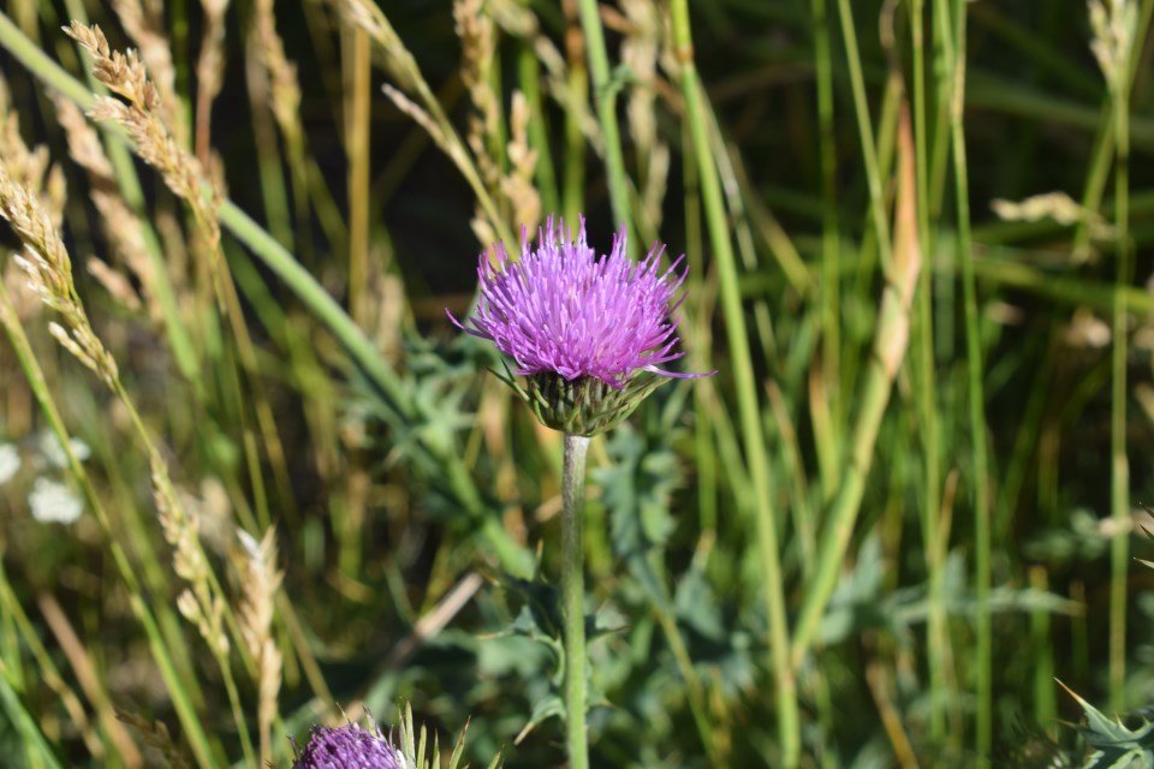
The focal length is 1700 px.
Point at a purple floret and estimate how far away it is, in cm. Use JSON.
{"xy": [580, 308], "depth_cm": 25.8}
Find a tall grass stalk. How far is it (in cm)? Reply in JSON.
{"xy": [868, 409], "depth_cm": 36.3}
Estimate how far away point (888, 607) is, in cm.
37.1
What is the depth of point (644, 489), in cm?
35.1
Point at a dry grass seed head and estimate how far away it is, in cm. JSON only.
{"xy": [188, 560], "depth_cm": 29.4}
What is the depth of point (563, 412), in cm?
25.7
